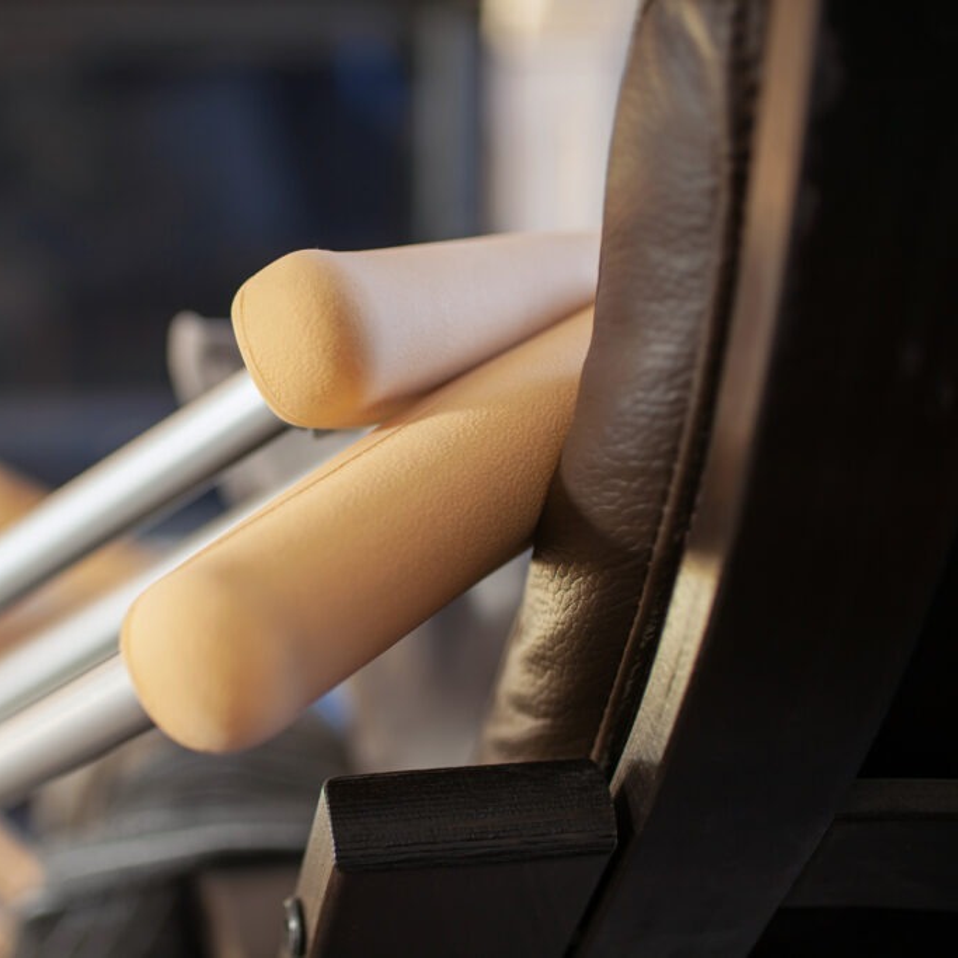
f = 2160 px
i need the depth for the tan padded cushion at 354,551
~54.2cm
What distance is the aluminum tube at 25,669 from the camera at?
~72.0cm
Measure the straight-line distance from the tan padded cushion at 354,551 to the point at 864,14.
~17.5cm
